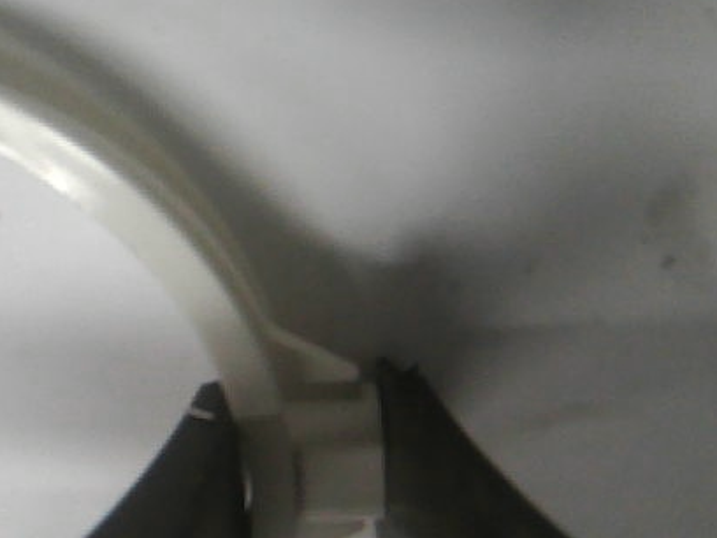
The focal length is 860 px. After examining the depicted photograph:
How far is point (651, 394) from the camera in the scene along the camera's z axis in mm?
126

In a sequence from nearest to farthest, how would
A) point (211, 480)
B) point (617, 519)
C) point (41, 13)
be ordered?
point (211, 480) < point (41, 13) < point (617, 519)

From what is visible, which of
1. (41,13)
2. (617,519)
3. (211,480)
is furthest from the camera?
(617,519)

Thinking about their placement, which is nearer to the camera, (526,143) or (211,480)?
(211,480)

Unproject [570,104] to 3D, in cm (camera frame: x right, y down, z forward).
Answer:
(2.6, -2.1, 10.9)

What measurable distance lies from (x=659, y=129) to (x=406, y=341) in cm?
4.4

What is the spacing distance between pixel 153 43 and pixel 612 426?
0.08 metres

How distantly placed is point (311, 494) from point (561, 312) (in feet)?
0.14

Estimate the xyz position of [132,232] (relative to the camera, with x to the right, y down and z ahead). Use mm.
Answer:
(-27, -4, 101)

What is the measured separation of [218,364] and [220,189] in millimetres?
25

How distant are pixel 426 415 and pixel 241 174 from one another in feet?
0.13

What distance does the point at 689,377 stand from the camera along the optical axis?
0.407 ft

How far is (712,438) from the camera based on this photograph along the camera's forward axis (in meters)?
0.13

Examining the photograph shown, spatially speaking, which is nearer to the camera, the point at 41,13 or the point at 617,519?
the point at 41,13

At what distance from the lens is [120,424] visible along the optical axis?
0.445 feet

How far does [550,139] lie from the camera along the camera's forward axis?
11.1 centimetres

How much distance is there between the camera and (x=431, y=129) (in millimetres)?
112

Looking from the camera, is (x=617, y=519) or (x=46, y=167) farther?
(x=617, y=519)

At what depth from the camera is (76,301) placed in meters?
0.13

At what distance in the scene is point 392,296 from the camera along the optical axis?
12.2cm

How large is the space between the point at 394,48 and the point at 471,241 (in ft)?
0.09

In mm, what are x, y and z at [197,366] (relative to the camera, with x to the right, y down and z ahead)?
(-24, 15, 129)

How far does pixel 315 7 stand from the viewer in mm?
106
